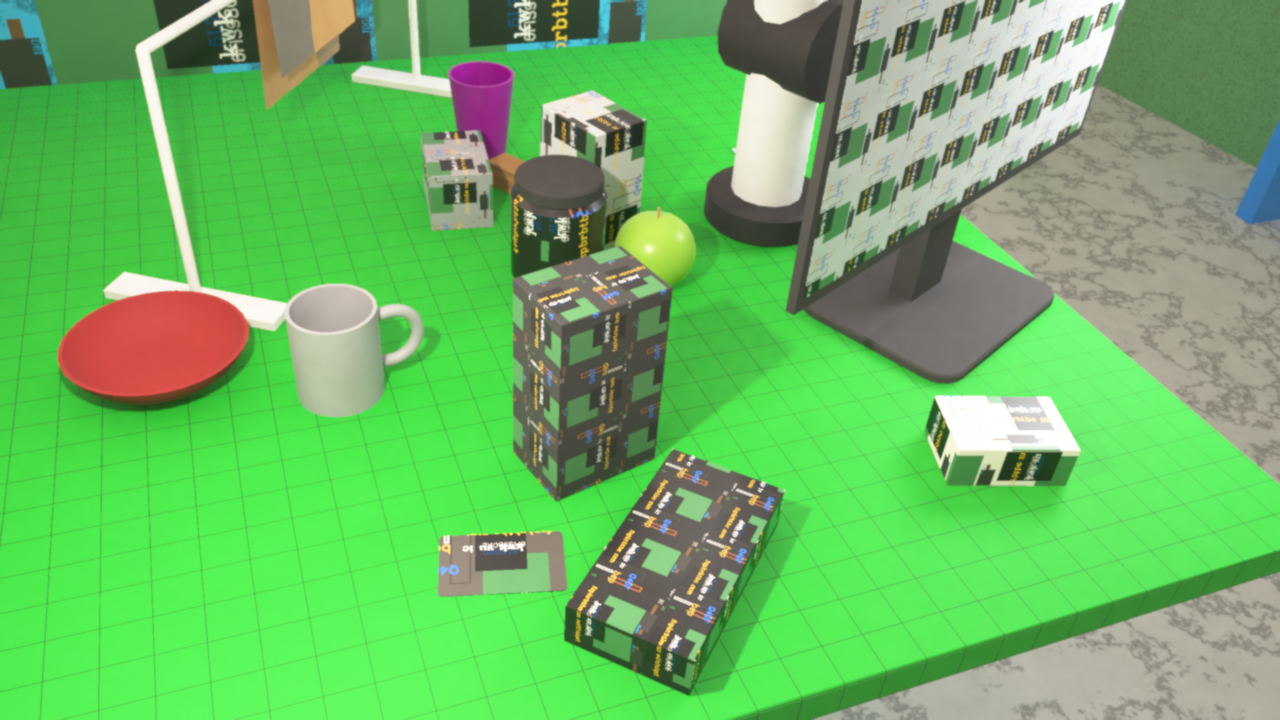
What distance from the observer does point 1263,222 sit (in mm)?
3166

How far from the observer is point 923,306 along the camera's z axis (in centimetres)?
100.1

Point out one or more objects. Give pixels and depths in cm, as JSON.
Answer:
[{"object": "box", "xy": [1000, 441], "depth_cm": 80.9}]

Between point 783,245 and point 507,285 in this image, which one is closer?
point 507,285

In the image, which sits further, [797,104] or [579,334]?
[797,104]

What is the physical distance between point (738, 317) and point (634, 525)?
321 mm

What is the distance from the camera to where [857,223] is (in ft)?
2.670

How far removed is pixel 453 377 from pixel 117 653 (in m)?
0.330

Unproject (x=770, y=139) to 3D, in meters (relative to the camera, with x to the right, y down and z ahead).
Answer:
(0.127, -0.215, 1.038)

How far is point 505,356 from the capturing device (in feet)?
2.989

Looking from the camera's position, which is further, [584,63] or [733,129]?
[584,63]

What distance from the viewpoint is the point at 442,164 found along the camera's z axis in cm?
104.8

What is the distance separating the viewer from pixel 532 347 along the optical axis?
727 mm

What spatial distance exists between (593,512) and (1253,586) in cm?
173.3

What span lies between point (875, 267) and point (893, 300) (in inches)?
2.26

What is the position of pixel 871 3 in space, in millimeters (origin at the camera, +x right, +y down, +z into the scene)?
(148, -227, 677)

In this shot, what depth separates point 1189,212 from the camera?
3183 mm

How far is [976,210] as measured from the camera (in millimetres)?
3098
